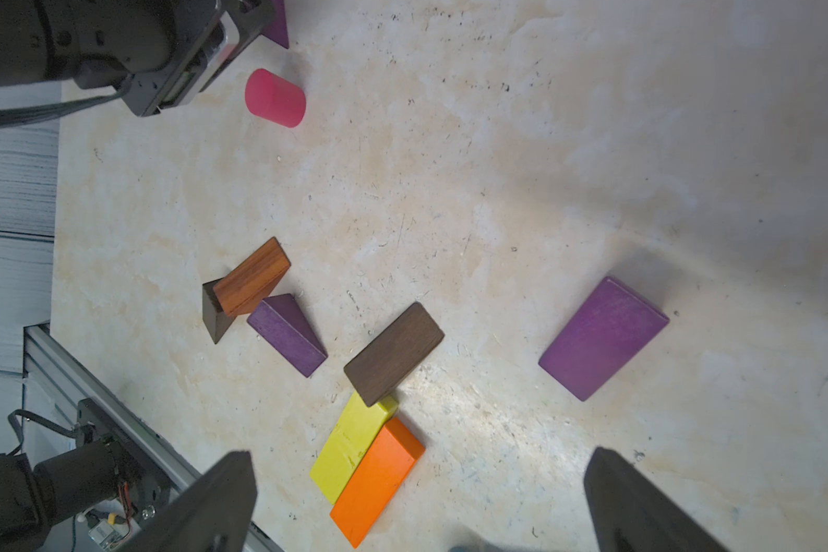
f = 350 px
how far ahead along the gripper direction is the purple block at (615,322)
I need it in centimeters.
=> It's 6.8 cm.
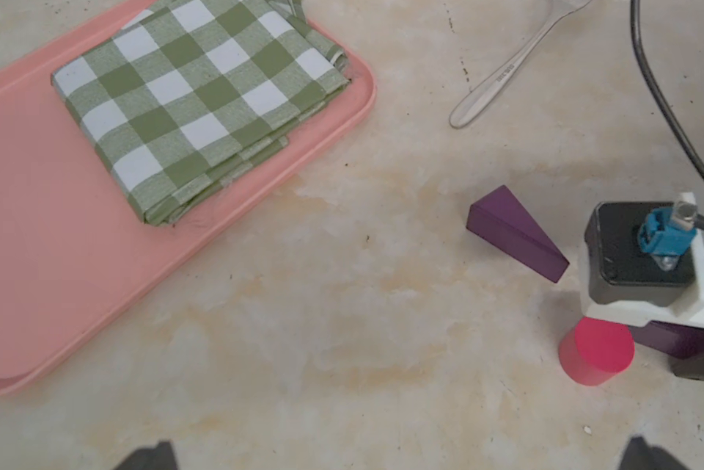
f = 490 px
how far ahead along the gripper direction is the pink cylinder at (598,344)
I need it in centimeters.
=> It's 12.5 cm.
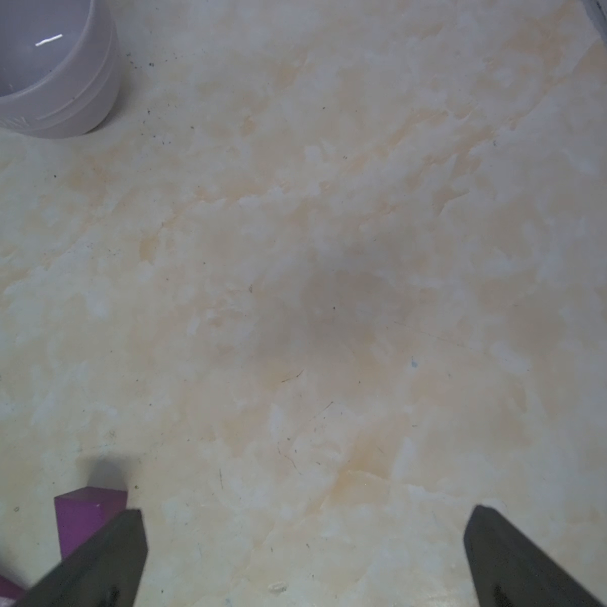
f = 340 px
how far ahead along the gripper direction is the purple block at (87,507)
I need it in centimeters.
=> It's 6.7 cm.
